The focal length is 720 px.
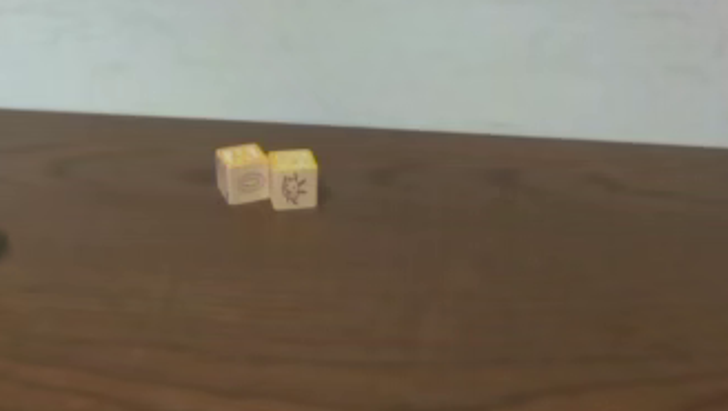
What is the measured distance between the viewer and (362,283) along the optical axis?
40.9 centimetres

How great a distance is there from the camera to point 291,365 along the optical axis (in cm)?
34.8

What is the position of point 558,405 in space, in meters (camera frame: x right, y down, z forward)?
(0.089, 0.092, 0.332)

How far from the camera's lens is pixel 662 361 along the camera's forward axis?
361mm

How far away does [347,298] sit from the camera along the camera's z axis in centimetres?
39.6

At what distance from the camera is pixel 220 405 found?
12.78 inches

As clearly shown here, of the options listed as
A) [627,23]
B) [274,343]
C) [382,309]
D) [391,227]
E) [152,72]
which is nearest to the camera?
[274,343]

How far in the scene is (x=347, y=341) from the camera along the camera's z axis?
0.37 metres

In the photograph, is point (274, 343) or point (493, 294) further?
point (493, 294)

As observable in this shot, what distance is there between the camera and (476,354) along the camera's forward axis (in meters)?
0.36

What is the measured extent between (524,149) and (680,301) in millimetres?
197

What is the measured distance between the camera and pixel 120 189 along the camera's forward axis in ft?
1.61

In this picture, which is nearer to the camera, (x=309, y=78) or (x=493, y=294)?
(x=493, y=294)

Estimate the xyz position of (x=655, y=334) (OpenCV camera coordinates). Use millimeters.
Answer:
(153, 68, 379)

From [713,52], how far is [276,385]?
16.38 inches

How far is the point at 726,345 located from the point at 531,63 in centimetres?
26.5

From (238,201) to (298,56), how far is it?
147mm

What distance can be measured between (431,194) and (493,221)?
51mm

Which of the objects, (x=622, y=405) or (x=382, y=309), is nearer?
(x=622, y=405)

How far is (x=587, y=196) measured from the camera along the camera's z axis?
0.51 m

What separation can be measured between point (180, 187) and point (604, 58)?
12.94 inches

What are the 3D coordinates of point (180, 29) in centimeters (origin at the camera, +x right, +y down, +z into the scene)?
(-14.3, -13.7, 56.2)

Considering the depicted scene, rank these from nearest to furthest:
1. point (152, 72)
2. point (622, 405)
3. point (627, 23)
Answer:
point (622, 405), point (627, 23), point (152, 72)
